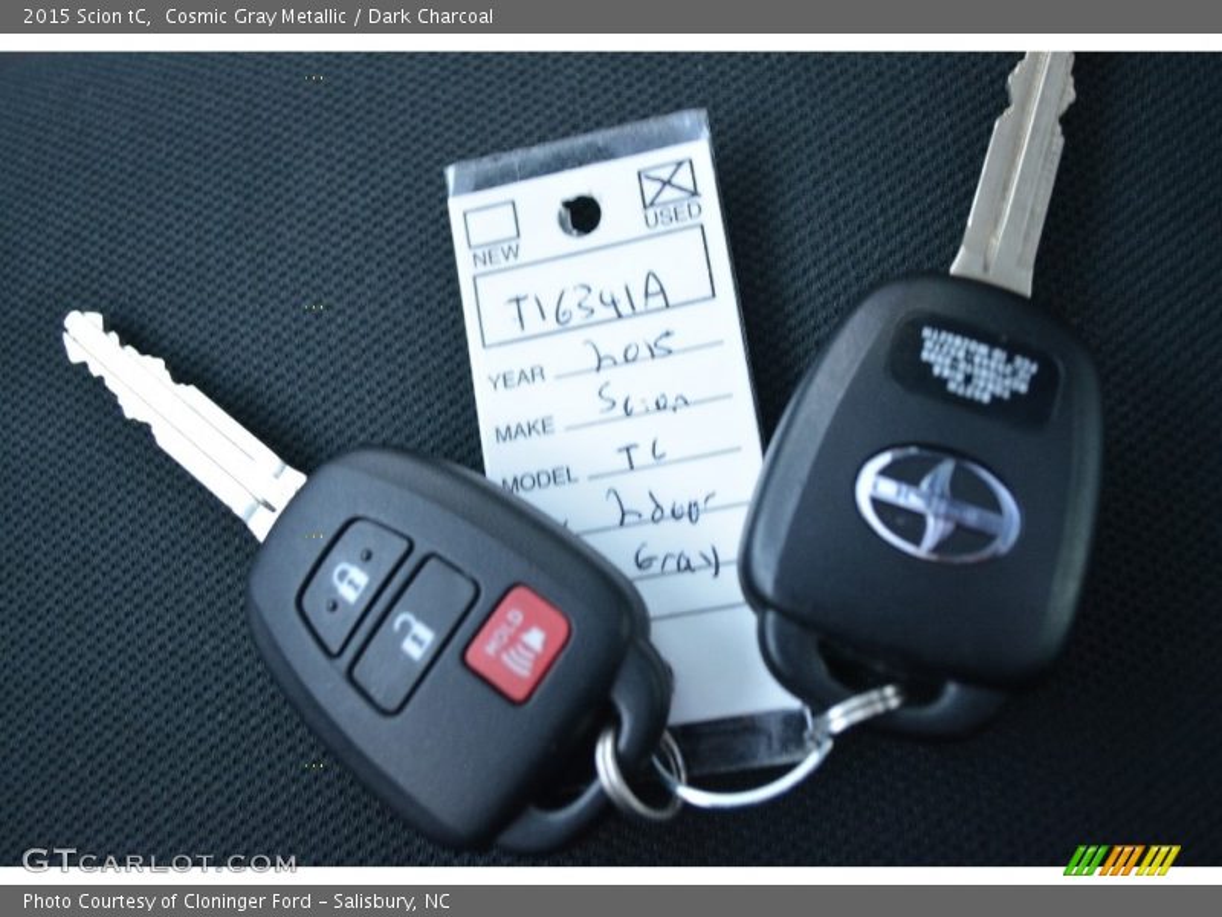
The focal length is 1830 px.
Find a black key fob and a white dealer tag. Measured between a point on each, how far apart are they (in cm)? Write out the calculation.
Black key fob: at (929, 503), depth ≈ 23.6 cm
White dealer tag: at (622, 378), depth ≈ 26.7 cm
Offset across the image ≈ 4.3 cm
Depth offset = 26.7 − 23.6 = 3.1 cm
Total distance = √(offset across the image² + depth offset²) = √(4.3² + 3.1²) = 5.3 cm
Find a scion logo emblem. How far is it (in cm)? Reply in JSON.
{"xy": [937, 506], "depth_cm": 23.6}
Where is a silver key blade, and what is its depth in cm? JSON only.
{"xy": [1018, 174], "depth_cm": 26.2}
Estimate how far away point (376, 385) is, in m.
0.285
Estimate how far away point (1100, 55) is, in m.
0.279
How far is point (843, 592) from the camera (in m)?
0.235
